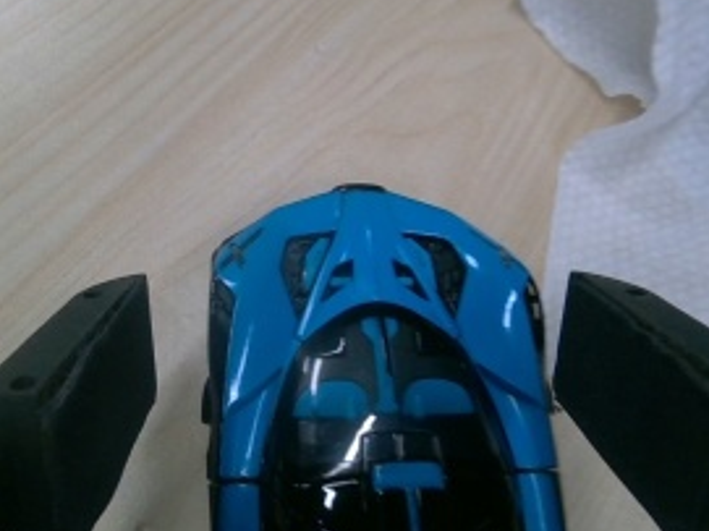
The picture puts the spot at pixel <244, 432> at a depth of 9.9 cm.
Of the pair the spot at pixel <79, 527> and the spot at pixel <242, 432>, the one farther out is the spot at pixel <242, 432>.
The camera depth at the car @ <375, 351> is 10.9 cm.
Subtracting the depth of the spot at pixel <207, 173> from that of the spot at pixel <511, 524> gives -4.2 cm.
